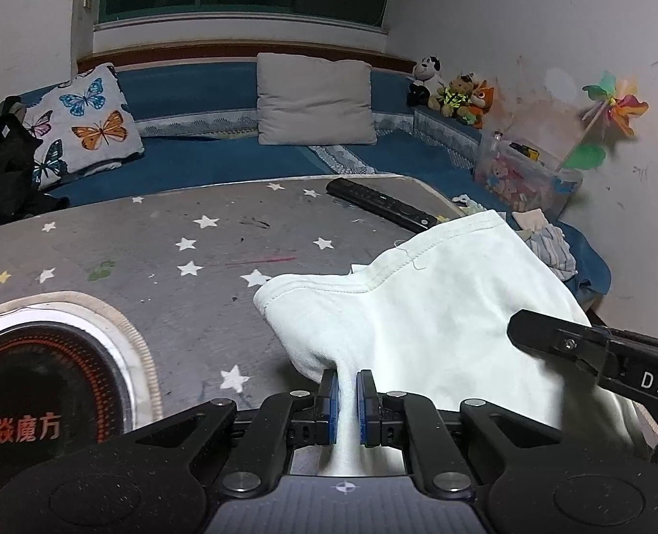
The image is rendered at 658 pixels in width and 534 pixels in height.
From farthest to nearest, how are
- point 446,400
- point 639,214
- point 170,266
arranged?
1. point 639,214
2. point 170,266
3. point 446,400

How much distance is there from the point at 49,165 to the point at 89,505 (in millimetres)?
1498

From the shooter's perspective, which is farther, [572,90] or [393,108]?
[393,108]

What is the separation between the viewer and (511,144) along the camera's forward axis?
1.35 m

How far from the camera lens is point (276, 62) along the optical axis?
1.48m

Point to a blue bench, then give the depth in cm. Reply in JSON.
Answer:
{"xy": [228, 164], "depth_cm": 136.7}

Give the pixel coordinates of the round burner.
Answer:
[39,396]

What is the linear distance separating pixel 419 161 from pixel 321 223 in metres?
1.29

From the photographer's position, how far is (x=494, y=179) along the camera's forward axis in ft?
4.53

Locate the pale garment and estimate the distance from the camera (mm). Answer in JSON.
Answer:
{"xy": [442, 309], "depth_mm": 185}

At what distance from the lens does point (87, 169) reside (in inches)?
45.20

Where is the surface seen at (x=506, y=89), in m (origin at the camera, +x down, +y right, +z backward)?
(-0.903, 0.863, -1.491)

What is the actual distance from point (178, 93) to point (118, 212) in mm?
1323

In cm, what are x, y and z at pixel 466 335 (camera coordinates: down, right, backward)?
(3.4, 6.9, -17.2)

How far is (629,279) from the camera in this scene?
3.513 ft

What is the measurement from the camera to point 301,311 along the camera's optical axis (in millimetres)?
186

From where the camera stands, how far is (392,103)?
184.6 cm

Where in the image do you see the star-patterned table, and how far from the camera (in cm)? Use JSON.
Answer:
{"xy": [175, 261], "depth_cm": 35.9}

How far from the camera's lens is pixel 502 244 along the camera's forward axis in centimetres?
20.4

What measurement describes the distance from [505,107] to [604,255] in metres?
0.86

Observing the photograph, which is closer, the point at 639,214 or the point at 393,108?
the point at 639,214
